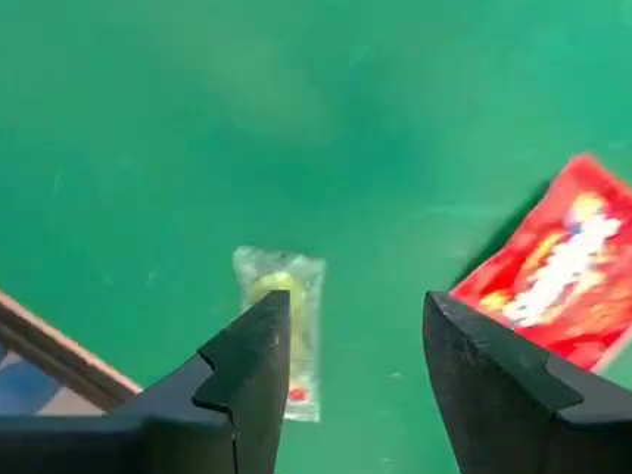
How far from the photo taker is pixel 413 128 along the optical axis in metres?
0.199

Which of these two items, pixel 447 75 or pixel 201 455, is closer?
pixel 201 455

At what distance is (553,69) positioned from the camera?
0.620 ft

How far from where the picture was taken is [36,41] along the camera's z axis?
20.1 cm

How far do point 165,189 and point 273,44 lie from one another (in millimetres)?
77

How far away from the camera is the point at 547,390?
63mm

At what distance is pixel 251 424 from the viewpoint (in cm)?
6.9

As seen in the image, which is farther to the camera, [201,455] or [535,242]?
[535,242]

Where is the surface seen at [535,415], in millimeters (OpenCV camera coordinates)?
(29, 24, 62)

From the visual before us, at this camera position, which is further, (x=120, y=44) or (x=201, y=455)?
(x=120, y=44)

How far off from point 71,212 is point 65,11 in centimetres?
8.5

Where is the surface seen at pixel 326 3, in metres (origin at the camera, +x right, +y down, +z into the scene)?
(0.004, -0.092, 0.189)

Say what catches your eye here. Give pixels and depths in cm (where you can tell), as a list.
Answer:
- red packet (579, 262): 20.5 cm
- clear-wrapped sweet (304, 329)

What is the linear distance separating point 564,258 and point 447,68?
95 mm

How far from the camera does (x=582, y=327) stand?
21.3 centimetres

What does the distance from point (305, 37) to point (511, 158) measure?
98 millimetres

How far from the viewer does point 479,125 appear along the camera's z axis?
19.7 cm

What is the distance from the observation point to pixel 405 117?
7.80 inches
